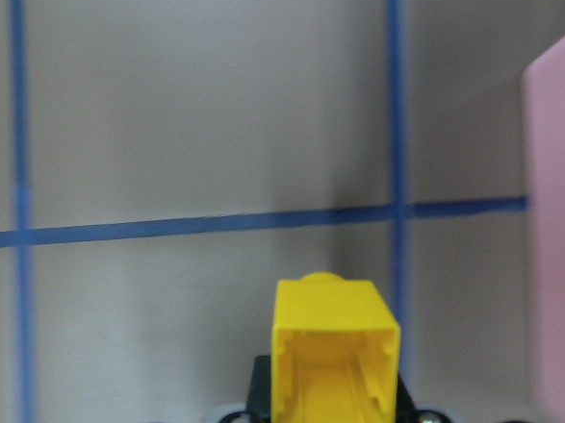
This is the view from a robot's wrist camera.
- Give the depth of point (263, 262) relative to the camera.
A. 29cm B. 13cm
- A
- Give the depth of point (404, 119) relative to the camera.
A. 15cm B. 99cm C. 29cm D. 53cm
- C
- Give the depth of point (351, 222) relative to the camera.
A. 65cm B. 19cm C. 43cm D. 29cm
- D
- Give the depth of point (318, 292) relative to the camera.
A. 2cm B. 4cm C. 15cm D. 8cm
- C
- Give the depth of point (448, 387) relative to the camera.
A. 58cm B. 29cm
- B
- Give the depth of point (307, 100) relative to the camera.
A. 16cm B. 29cm C. 9cm
- B
